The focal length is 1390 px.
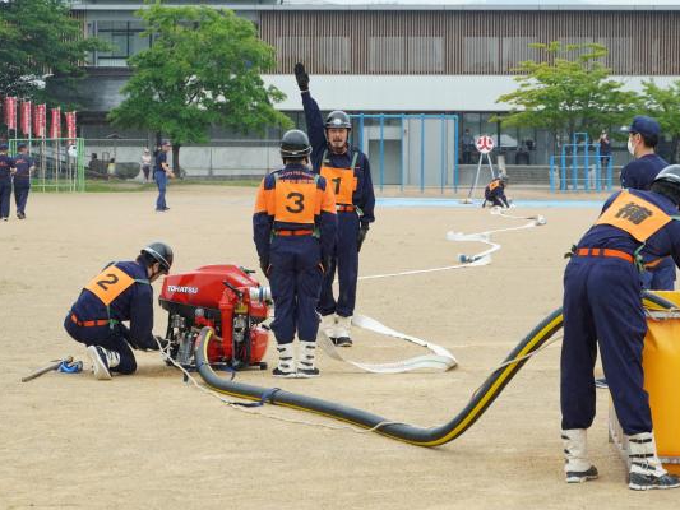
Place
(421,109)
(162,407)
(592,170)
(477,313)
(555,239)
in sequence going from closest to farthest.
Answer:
(162,407), (477,313), (555,239), (592,170), (421,109)

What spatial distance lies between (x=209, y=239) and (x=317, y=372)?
53.1 ft

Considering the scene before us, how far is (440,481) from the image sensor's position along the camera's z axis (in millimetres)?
7548

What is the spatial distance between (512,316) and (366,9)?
62428 mm

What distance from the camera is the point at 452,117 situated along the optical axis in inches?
2345

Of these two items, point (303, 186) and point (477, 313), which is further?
point (477, 313)

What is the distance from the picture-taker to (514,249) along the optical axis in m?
25.6

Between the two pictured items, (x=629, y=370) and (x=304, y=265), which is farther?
(x=304, y=265)

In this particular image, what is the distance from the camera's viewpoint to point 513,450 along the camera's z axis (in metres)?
8.35

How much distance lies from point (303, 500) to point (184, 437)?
5.84 ft

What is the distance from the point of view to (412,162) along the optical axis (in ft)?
217

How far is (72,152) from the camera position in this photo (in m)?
57.1

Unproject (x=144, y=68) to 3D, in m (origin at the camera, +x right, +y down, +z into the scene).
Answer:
(-9.30, -8.90, 66.24)

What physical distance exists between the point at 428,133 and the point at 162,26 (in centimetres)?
1369

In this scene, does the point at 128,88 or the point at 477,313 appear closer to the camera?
the point at 477,313

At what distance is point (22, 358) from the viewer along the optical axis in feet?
40.1

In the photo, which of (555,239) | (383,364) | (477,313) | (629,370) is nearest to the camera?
(629,370)

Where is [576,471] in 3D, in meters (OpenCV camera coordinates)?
(1.28, 1.17, 7.53)

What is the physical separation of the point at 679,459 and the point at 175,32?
199 ft

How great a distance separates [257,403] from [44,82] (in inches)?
2590

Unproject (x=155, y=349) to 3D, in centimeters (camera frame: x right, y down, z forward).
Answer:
(-149, 77, 1121)

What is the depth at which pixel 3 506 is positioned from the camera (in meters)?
6.94

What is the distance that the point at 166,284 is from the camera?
1132 cm
